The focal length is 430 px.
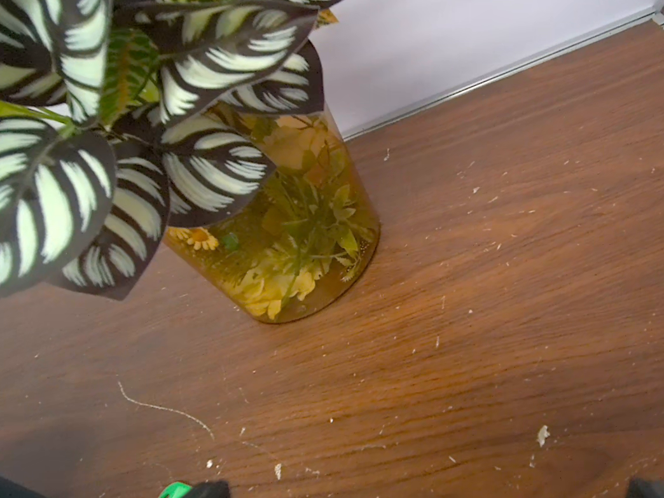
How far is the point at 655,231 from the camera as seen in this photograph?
25.3cm

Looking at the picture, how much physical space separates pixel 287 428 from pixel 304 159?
17.5 cm

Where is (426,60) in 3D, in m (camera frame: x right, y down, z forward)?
(0.109, -0.197, 0.474)

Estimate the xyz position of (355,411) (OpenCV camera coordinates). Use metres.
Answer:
(0.018, 0.102, 0.284)

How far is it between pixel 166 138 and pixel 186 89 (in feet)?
0.144

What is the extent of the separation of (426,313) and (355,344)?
5.8 centimetres

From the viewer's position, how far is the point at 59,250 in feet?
0.496

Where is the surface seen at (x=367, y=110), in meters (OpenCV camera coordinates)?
(0.048, -0.153, 0.515)

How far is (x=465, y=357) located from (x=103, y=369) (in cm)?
36.7

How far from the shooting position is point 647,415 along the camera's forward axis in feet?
0.628

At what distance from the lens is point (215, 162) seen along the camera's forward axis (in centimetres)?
19.9

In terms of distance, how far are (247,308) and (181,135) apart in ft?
0.657

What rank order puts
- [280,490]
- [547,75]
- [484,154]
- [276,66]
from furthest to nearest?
[547,75] → [484,154] → [280,490] → [276,66]

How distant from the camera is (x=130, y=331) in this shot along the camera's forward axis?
0.487 metres

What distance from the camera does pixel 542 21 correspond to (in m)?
0.439

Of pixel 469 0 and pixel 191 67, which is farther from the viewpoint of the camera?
pixel 469 0

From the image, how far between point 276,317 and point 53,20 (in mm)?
249

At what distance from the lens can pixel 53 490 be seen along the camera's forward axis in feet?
1.260

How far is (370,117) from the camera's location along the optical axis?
1.708 feet

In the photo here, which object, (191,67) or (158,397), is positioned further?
(158,397)

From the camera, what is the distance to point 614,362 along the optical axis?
0.709 ft

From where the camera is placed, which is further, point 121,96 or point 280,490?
point 280,490

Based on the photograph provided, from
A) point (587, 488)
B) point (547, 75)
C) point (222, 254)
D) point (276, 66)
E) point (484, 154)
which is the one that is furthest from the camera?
point (547, 75)
